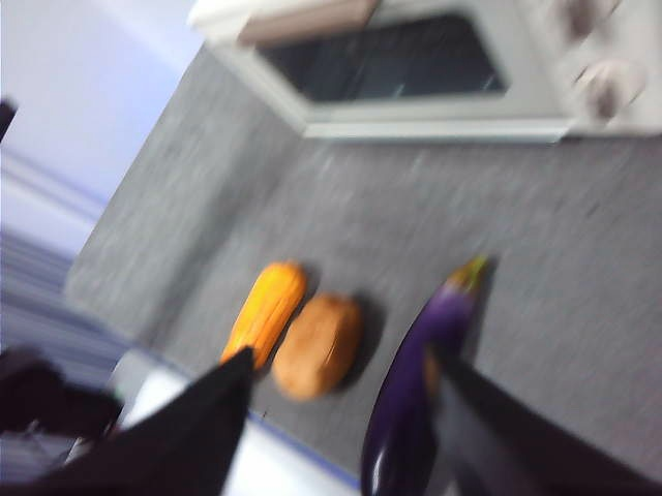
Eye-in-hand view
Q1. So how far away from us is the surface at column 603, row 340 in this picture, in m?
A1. The depth is 0.302 m.

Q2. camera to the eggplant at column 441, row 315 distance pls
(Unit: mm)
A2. Close to 341 mm.

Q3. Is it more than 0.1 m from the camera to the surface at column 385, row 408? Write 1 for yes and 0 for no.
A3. 1

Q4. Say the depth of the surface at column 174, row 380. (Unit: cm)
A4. Depth: 52.7 cm.

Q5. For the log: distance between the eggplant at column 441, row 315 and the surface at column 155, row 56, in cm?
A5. Just about 151.6 cm.

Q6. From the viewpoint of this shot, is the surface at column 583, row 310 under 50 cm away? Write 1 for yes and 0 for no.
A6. 1

